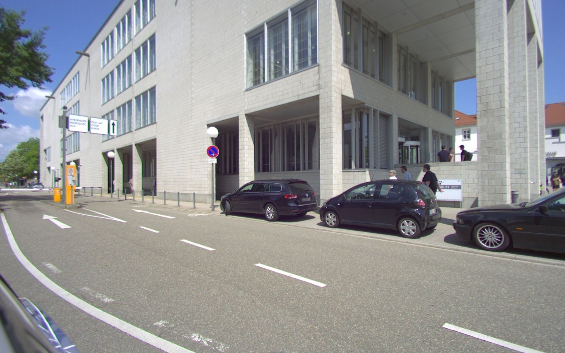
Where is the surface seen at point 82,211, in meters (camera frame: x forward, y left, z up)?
(15.38, 10.25, -1.81)

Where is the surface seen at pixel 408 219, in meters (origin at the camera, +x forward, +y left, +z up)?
(7.47, -3.32, -1.10)

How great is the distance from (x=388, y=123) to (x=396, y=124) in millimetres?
458

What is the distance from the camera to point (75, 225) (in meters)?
10.00

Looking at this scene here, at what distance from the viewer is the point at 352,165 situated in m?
13.7

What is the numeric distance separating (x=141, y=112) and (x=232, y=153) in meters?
10.4

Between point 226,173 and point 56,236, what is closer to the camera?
point 56,236

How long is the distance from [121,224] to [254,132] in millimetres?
7936

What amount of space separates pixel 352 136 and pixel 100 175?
32.3m

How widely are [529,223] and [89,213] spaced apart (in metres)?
16.4

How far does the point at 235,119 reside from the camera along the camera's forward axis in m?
16.3

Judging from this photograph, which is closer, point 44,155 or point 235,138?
point 235,138

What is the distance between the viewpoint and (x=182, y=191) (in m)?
20.2

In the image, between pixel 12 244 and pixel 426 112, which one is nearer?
pixel 12 244

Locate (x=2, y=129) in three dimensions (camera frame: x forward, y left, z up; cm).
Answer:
(2465, 2312, 373)

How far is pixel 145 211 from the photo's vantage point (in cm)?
1548

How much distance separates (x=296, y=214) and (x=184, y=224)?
3.91 meters

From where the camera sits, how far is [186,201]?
19833 mm

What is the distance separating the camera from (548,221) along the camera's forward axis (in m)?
5.54

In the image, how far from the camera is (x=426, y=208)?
735 centimetres

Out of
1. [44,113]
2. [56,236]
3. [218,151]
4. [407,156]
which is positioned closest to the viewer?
[56,236]

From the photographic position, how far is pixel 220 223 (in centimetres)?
1060

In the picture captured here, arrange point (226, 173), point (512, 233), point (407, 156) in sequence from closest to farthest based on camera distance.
1. point (512, 233)
2. point (407, 156)
3. point (226, 173)
